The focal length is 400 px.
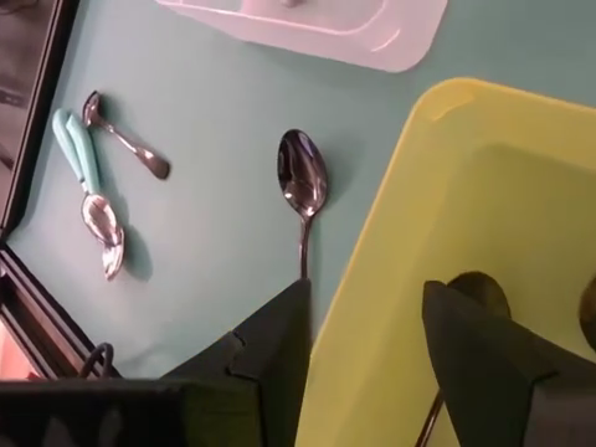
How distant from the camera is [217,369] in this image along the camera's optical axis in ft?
0.203

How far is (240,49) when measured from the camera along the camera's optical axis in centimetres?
32.2

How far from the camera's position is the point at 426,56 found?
9.00 inches

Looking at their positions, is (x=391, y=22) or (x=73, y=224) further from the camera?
(x=73, y=224)

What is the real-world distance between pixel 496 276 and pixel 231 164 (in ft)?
0.679

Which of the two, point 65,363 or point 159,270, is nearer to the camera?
point 159,270

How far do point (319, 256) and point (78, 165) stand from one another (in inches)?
12.31

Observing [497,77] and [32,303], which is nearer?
[497,77]

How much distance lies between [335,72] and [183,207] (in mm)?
169

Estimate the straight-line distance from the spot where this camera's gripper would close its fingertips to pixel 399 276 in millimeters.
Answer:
111

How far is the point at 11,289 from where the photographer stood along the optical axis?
1.653 ft

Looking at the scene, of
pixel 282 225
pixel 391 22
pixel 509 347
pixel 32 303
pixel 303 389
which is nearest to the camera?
pixel 509 347

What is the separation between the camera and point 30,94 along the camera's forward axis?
0.500 meters

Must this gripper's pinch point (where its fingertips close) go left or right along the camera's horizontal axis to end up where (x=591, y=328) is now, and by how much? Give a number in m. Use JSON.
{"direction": "right", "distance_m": 0.107}

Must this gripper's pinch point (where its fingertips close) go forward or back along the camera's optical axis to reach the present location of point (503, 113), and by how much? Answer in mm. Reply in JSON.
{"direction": "forward", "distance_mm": 56}

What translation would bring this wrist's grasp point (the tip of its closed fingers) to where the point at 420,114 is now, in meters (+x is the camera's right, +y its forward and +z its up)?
(0.031, 0.052, 0.064)

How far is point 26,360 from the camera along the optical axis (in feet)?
1.619

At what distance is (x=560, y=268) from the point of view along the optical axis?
0.181m

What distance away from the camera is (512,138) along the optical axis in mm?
188

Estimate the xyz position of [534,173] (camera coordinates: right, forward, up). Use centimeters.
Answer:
(11.7, 18.9, 2.5)

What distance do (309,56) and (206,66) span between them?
0.106 m

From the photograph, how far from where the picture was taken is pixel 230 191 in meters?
0.315

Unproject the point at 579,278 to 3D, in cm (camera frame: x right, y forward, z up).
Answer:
(13.1, 17.6, -2.6)

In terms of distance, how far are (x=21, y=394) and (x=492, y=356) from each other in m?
0.064

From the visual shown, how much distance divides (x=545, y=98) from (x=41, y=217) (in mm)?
521

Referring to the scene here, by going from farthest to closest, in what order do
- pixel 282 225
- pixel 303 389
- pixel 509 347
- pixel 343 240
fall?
pixel 282 225 > pixel 343 240 > pixel 303 389 > pixel 509 347

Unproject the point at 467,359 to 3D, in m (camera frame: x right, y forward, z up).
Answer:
(0.033, 0.075, -0.026)
